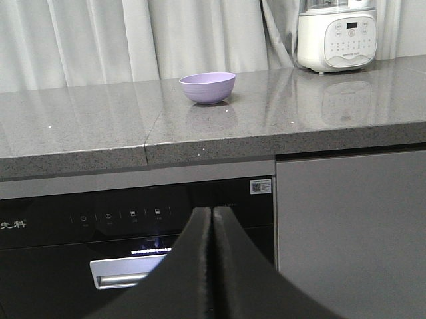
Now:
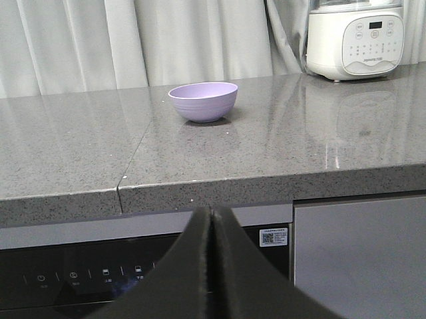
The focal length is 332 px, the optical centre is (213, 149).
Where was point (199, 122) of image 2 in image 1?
[204, 104]
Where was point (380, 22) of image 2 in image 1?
[356, 23]
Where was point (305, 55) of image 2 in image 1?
[296, 52]
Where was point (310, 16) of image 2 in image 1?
[299, 18]
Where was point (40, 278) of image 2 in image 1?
[82, 218]
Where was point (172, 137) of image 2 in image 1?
[182, 114]
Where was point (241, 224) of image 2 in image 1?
[236, 176]
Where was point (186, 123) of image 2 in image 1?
[193, 105]
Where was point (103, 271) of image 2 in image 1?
[131, 213]
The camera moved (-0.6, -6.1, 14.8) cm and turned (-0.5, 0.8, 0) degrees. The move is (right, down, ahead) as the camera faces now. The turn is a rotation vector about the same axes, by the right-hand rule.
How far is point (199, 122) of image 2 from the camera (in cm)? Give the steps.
In image 1: (204, 104)
Lens distortion: small
Corrected for the turn = (204, 104) rotated by (0.5, -0.8, 0) degrees = (199, 101)
Disparity in y = 101 - 122 = -21 px
Pixels from centre = 101 - 149 = -48 px
Depth = (focal length * move down - pixels from centre * move ahead) / disparity = (332 * (-6.1) - (-48) * 14.8) / (-21) = (-2025.2 - (-710.4)) / (-21) = -1314.8 / (-21) = 62.6 cm
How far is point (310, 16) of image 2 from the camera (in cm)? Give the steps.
In image 1: (299, 18)
Lens distortion: small
Corrected for the turn = (299, 18) rotated by (0.5, -0.8, 0) degrees = (294, 15)
Disparity in x = 294 - 310 = -16 px
Pixels from centre = 294 - 213 = 81 px
Depth = (focal length * move right - pixels from centre * move ahead) / disparity = (332 * (-0.6) - 81 * 14.8) / (-16) = (-199.2 - 1198.8) / (-16) = -1398 / (-16) = 87.4 cm
